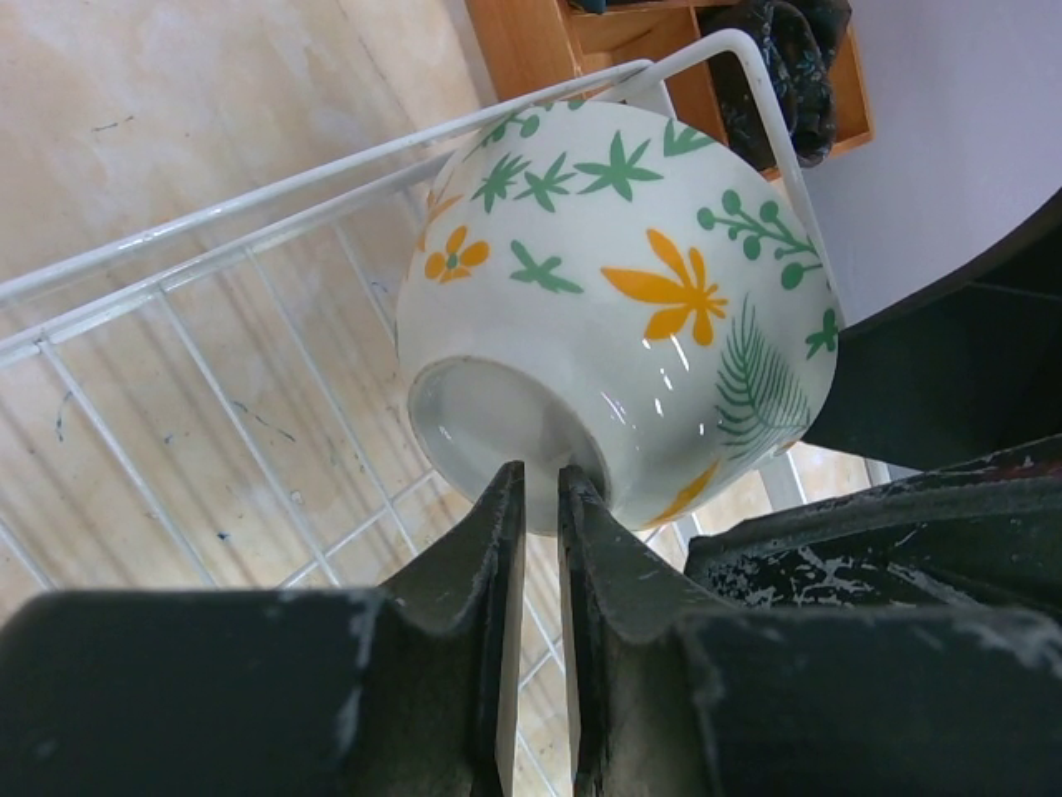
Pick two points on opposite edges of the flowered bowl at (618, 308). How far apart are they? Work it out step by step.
Real size ≈ 9.9 cm
Edges: (399, 321), (835, 306)
Size in pixels = √((835 - 399)² + (321 - 306)²) = 436 px
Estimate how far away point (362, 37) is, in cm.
24.5
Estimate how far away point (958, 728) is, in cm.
3.0
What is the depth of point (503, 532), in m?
0.104
